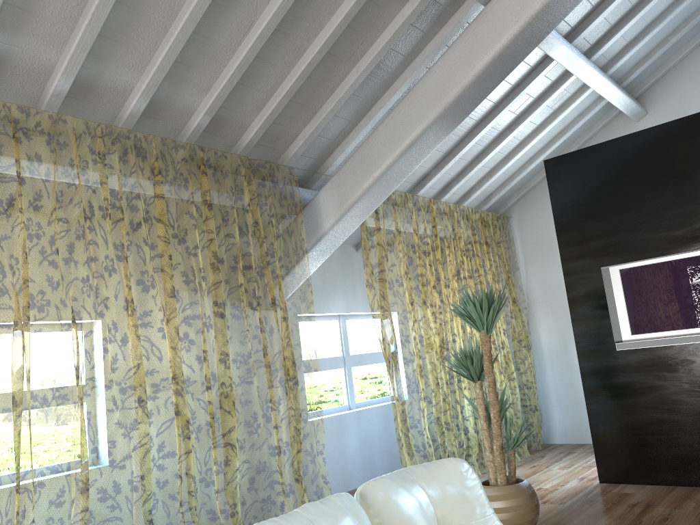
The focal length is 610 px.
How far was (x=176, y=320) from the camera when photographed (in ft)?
39.6

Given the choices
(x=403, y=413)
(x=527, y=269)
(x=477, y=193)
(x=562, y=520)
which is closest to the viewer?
(x=562, y=520)

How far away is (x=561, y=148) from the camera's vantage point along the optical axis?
6.50 m

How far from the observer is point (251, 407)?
882 cm

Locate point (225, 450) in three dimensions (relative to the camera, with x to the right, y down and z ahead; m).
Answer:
(-2.35, 3.55, 11.48)

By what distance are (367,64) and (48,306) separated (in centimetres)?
598

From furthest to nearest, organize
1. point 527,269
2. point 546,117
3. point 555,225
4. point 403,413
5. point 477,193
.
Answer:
point 403,413, point 527,269, point 477,193, point 546,117, point 555,225

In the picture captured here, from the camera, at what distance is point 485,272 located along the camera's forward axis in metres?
13.4

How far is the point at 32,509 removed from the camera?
16.3 ft

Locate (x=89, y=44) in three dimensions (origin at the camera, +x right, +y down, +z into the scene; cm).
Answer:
(-127, -107, 296)

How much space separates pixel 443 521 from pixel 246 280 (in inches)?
298

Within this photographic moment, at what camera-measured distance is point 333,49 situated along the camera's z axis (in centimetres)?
381

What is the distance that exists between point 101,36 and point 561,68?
3.78m

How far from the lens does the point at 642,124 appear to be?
616cm

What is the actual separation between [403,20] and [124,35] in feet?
5.53

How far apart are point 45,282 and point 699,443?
757 centimetres

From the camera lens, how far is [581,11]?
183 inches

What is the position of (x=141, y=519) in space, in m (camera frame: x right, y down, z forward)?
(-2.56, 3.15, 7.44)

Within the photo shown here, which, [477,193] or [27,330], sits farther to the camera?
[27,330]

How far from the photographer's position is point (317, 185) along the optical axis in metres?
4.86

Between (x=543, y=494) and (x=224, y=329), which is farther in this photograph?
(x=224, y=329)

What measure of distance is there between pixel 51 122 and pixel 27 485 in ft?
15.2

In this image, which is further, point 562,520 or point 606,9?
point 606,9
